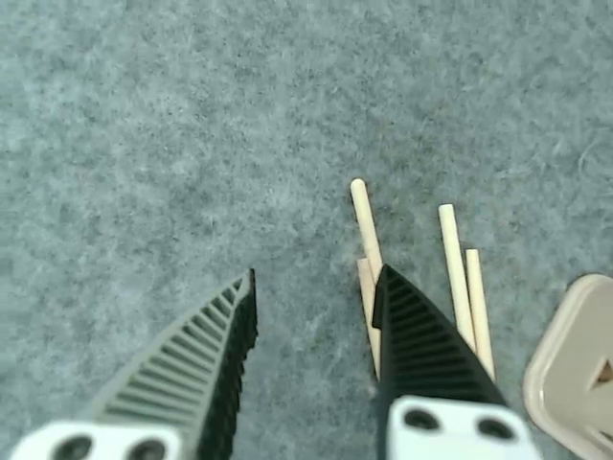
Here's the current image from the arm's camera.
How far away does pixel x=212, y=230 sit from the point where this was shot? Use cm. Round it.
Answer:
approx. 17 centimetres
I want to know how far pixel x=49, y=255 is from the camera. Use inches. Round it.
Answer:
approx. 6 inches
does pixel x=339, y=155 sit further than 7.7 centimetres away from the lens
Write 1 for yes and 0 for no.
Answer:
1
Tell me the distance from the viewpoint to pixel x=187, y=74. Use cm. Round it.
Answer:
approx. 17 centimetres
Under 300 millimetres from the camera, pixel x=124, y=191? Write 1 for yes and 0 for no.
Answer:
1
